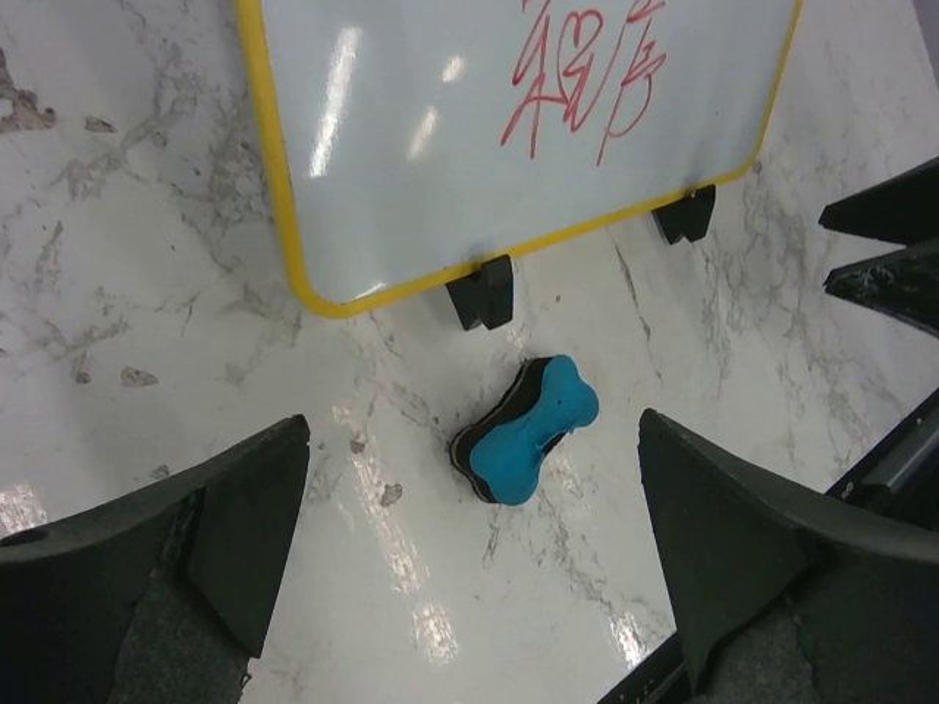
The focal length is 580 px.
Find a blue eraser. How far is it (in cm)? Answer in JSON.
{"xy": [501, 453], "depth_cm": 24.2}
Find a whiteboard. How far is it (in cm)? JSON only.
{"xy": [442, 135], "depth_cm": 20.1}
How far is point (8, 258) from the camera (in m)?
0.18
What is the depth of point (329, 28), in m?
0.16
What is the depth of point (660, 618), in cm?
30.5
